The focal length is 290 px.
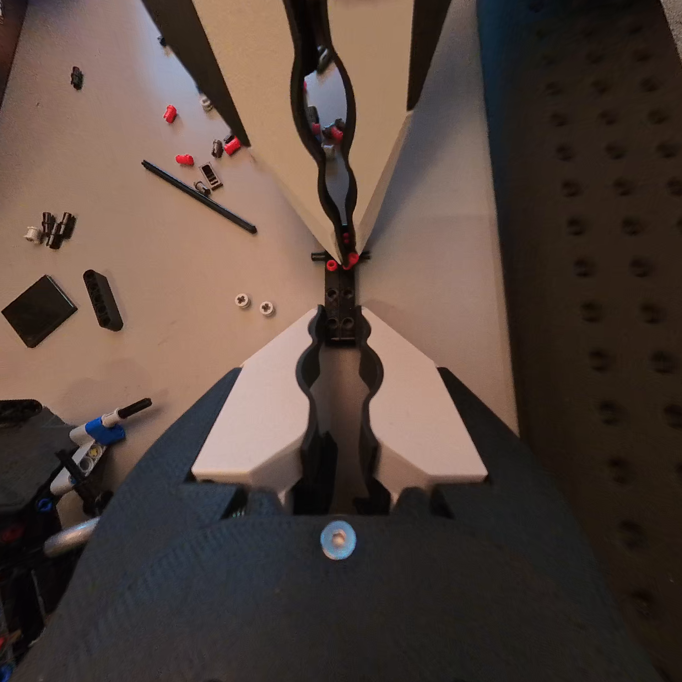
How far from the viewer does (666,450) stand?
11.1cm

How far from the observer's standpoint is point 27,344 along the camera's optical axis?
0.162 m

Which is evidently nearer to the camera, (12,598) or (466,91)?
(12,598)

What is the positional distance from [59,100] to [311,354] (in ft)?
0.953

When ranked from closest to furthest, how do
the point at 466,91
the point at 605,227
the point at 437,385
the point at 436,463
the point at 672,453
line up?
the point at 436,463
the point at 437,385
the point at 672,453
the point at 605,227
the point at 466,91

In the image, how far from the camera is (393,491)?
0.242 feet

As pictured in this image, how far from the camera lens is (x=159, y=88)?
20.7cm

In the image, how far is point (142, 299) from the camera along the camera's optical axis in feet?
0.548

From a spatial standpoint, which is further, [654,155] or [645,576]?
[654,155]

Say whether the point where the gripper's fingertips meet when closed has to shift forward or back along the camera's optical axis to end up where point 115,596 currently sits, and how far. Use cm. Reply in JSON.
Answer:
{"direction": "back", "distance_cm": 10.6}

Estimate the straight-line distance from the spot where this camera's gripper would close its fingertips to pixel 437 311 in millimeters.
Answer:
51

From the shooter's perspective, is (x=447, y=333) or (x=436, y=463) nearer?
(x=436, y=463)

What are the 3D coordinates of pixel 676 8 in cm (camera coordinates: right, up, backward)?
(21.7, 21.5, -18.5)

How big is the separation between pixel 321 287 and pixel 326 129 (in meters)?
0.106

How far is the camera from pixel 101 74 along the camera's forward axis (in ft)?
0.706

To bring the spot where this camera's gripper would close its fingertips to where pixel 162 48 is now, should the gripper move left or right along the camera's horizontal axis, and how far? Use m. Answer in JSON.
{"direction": "left", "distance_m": 0.136}

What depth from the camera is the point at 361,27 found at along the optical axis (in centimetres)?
8.4

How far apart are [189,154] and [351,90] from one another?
0.481ft

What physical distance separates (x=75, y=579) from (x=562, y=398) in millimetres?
159

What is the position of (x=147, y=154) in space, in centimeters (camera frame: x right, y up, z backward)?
(-13.1, 12.6, -19.3)

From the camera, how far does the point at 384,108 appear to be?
98 millimetres

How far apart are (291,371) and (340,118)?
0.177m

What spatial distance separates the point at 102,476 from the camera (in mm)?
144

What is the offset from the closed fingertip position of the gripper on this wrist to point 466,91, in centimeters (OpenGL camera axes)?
(8.2, 14.7, -3.4)

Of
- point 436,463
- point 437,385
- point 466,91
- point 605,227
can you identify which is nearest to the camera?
point 436,463

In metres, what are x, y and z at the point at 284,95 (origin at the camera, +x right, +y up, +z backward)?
(-0.019, 0.081, -0.095)

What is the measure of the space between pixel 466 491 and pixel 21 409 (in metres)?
0.169
